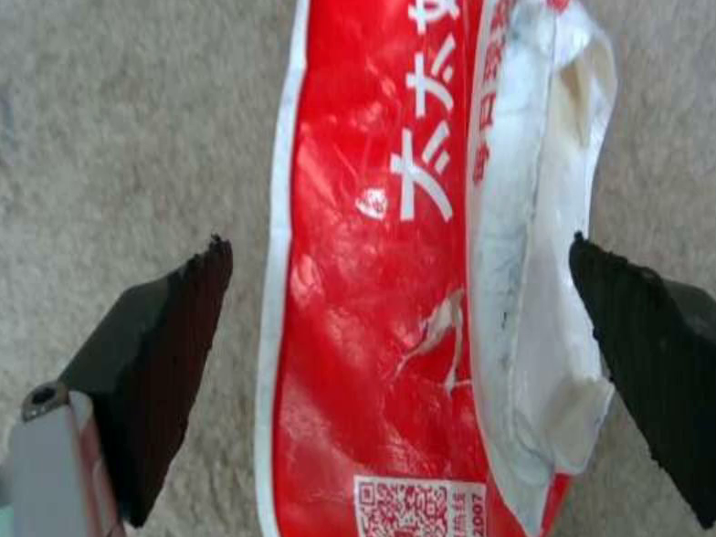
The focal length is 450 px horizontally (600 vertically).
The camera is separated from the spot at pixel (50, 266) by 17.1 centimetres.
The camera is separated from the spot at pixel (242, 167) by 16.1 centimetres.
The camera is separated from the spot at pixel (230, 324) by 15.7 centimetres.
